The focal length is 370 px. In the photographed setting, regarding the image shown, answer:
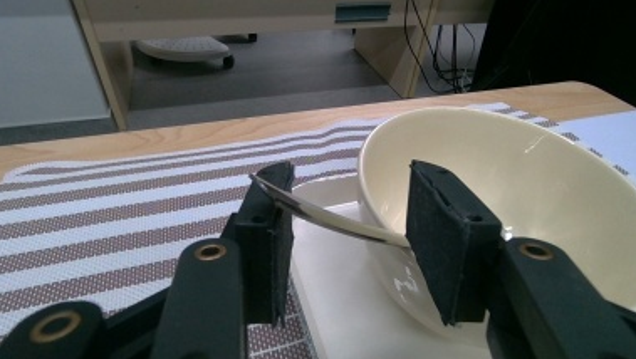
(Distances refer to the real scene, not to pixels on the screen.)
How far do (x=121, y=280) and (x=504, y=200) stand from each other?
0.678ft

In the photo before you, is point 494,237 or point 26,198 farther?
point 26,198

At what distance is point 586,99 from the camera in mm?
409

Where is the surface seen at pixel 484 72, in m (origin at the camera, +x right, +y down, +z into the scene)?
(0.585, -0.376, 1.275)

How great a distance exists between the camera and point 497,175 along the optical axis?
200 mm

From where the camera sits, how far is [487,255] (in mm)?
74

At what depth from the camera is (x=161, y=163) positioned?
0.260 meters

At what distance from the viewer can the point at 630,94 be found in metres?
1.005

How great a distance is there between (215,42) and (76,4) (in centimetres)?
72.8

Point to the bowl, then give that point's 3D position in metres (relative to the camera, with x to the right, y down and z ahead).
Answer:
(546,197), at (0.119, 0.009, 0.189)

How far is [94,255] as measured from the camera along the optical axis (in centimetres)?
19.1

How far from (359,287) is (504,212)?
9.3cm

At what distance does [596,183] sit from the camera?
0.168 m

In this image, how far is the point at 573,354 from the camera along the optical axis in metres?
0.047

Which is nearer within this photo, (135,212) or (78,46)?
(135,212)

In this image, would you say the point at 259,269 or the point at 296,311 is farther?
the point at 296,311

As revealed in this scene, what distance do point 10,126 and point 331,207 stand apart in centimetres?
138.9

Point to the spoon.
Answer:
(328,217)

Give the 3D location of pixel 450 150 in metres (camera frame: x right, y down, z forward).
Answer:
(0.072, -0.016, 0.198)
